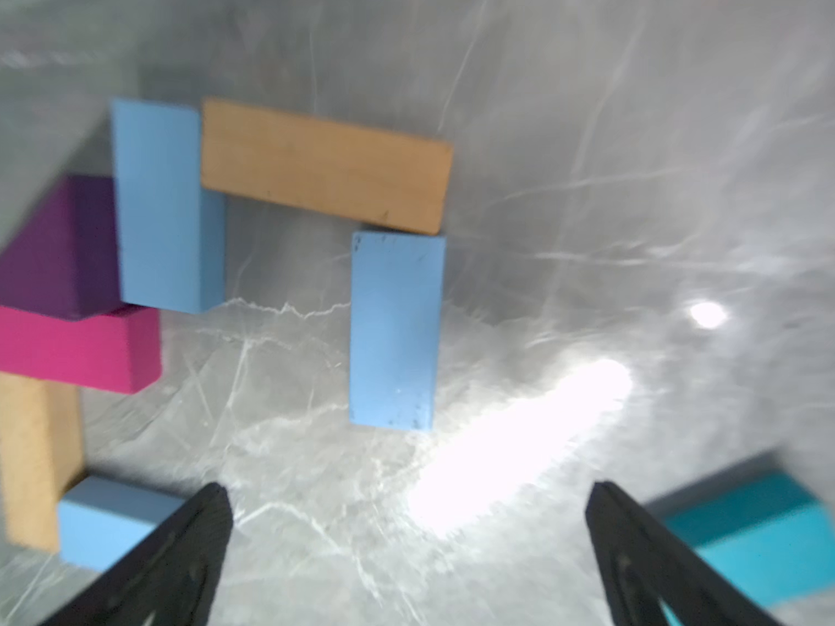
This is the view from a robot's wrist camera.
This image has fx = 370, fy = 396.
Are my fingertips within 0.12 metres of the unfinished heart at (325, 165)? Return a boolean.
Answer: true
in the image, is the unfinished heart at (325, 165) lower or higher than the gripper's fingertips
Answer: higher
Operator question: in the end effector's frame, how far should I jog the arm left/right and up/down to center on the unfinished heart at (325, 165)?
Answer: left by 0.020 metres, up by 0.071 metres
